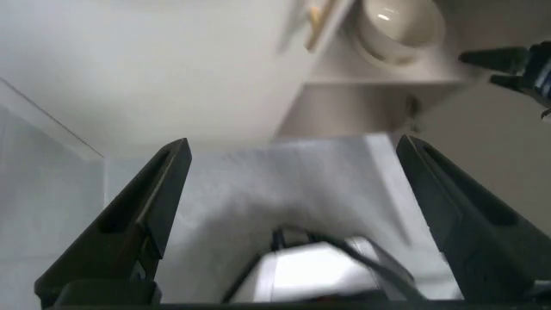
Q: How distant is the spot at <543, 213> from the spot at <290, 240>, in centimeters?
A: Somewhere around 45.3cm.
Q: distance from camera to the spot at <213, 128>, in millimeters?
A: It's about 570mm away.
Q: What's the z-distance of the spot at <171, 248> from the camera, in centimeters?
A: Close to 72.6cm.
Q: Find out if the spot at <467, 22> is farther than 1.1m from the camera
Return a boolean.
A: false
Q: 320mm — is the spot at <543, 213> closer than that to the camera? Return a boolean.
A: false
